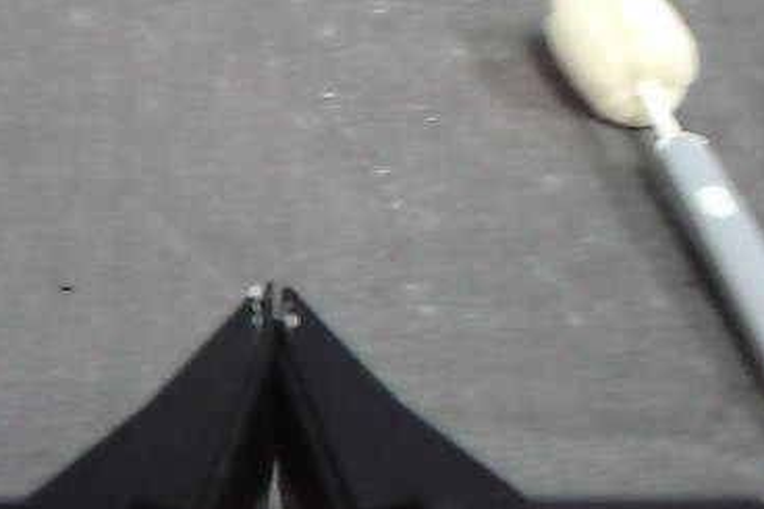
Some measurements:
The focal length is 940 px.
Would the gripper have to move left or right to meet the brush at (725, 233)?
Right
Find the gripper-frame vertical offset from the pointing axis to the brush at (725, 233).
7.9 cm down
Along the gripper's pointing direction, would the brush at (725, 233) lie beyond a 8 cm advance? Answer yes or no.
Yes
